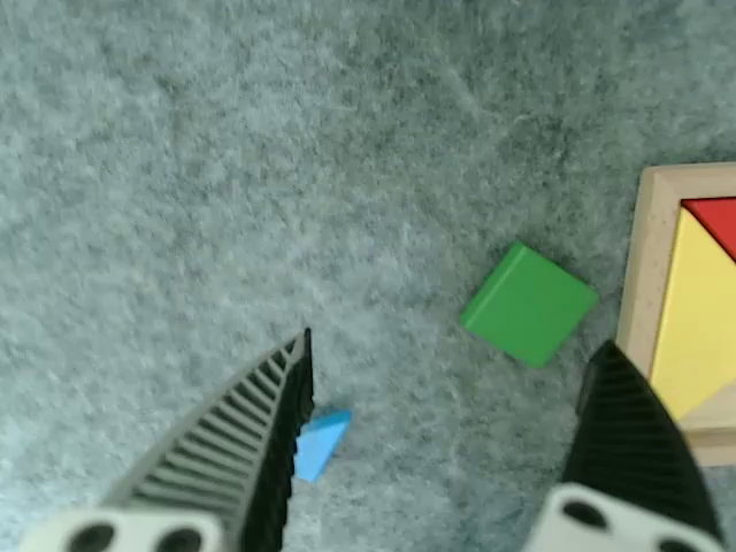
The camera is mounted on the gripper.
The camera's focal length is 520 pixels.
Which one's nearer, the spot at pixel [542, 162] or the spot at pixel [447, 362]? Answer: spot at pixel [542, 162]
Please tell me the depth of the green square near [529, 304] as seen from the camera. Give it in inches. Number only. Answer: 6.7
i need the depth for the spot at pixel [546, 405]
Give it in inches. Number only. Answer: 7.5
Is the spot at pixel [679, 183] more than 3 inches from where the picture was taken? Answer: yes
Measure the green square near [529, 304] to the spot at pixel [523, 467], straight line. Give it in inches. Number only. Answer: 3.0
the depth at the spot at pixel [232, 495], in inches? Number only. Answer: 3.2
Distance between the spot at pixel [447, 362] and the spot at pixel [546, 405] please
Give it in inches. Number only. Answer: 1.6
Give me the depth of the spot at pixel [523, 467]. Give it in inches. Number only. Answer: 8.1
